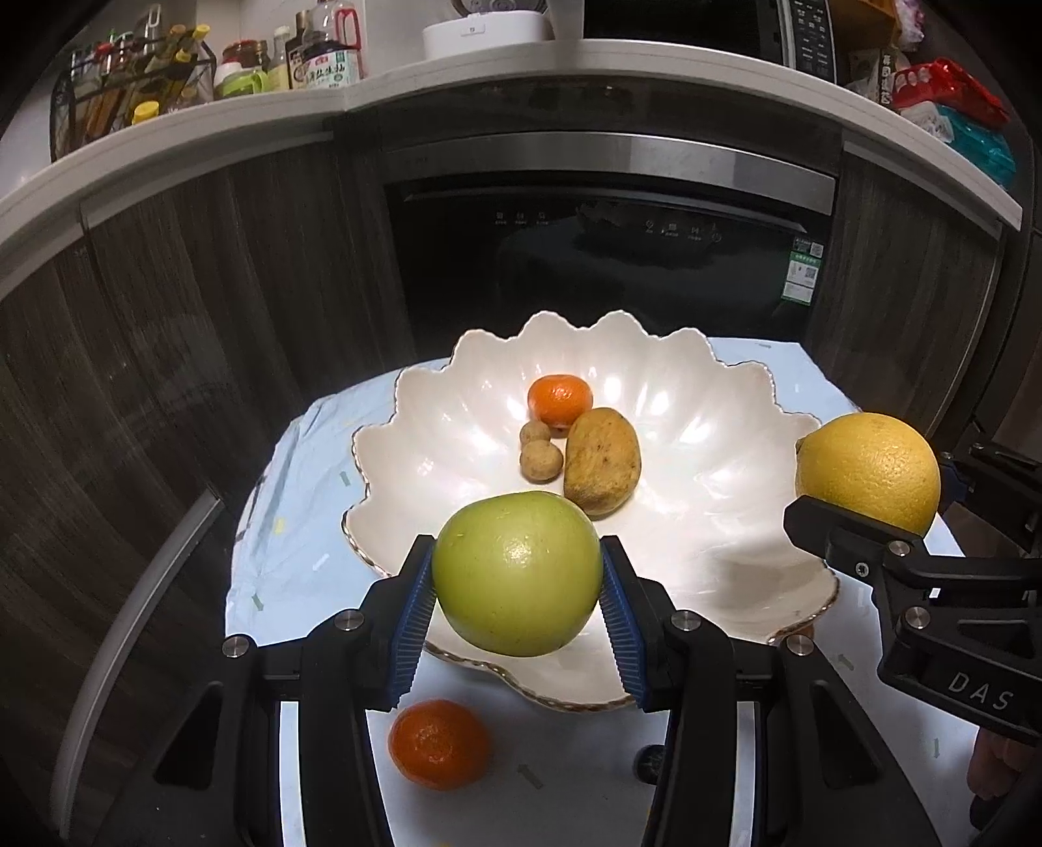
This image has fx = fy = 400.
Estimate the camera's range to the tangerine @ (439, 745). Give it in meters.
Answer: 0.129
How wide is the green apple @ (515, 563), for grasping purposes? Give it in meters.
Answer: 0.043
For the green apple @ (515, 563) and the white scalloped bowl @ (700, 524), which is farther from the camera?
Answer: white scalloped bowl
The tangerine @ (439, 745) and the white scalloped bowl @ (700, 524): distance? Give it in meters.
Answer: 0.195
